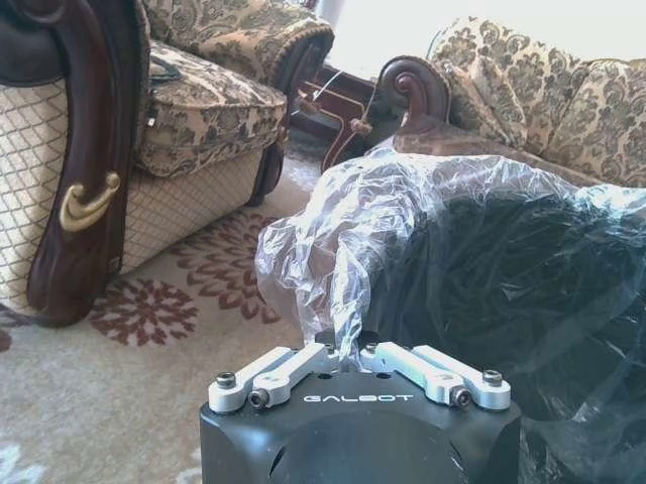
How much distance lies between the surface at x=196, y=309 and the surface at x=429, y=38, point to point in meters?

~2.16 meters

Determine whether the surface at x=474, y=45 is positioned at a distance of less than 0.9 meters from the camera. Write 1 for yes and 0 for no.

0

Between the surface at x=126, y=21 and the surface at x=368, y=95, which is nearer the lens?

the surface at x=126, y=21

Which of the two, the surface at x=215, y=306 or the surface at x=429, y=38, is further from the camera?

the surface at x=429, y=38

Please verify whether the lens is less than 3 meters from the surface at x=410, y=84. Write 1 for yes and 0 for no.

1

